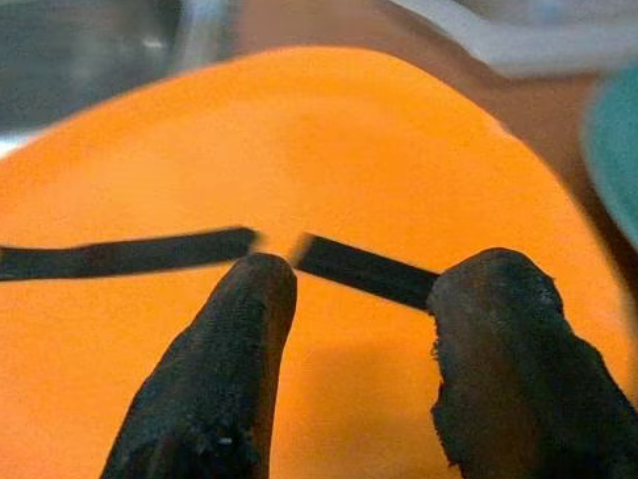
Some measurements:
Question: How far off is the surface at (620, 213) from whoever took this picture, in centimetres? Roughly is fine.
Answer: Around 15 cm.

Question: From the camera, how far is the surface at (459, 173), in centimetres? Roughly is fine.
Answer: About 19 cm from the camera.

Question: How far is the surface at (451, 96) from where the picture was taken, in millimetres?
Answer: Roughly 212 mm from the viewpoint.

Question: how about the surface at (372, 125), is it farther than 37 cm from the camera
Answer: No

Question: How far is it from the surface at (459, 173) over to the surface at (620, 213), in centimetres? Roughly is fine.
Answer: The distance is about 6 cm.

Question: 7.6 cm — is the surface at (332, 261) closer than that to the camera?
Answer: No

